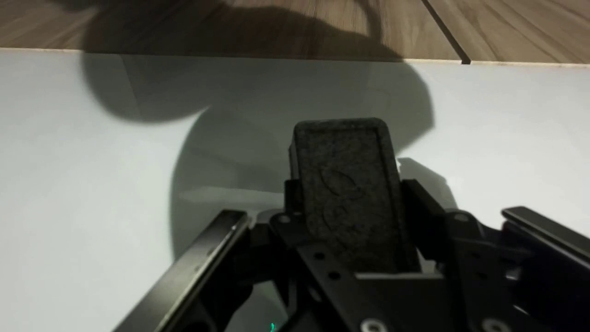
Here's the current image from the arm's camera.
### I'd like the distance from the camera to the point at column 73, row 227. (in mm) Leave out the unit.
226

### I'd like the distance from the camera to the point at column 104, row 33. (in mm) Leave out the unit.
494

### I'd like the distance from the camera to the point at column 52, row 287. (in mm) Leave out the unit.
195

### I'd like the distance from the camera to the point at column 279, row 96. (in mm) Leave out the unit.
353

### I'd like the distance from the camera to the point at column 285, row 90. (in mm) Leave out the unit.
363

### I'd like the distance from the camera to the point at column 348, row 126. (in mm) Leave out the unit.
176

